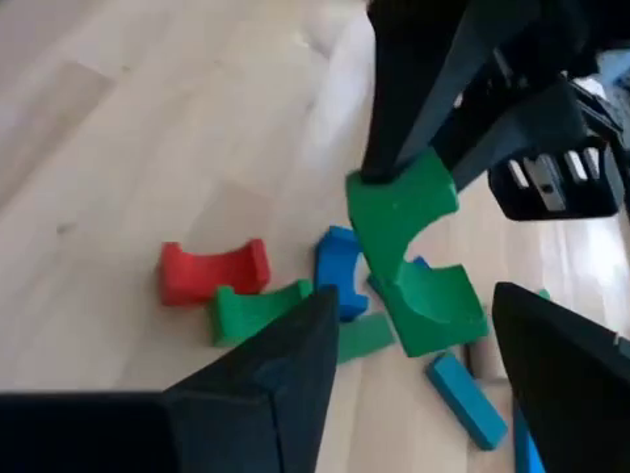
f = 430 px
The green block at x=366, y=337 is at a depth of 29.9 centimeters.
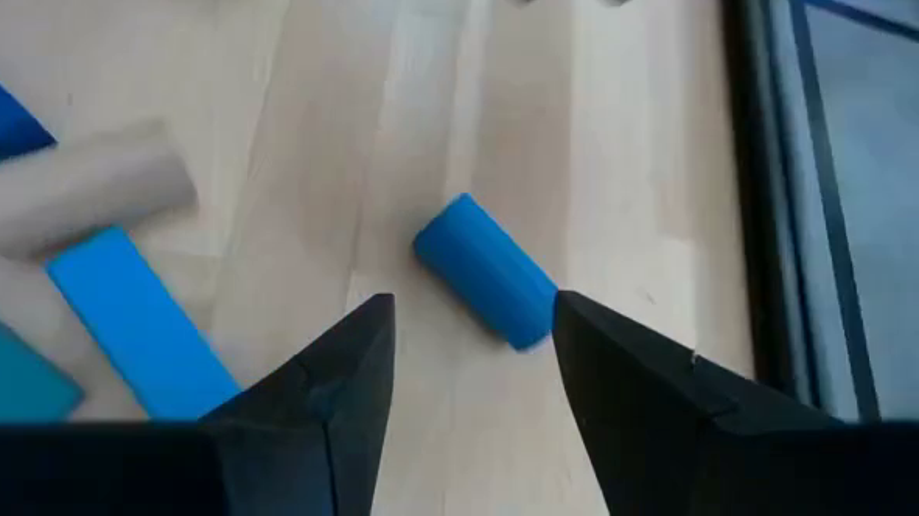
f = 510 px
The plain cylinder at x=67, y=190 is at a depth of 15.9 centimeters.
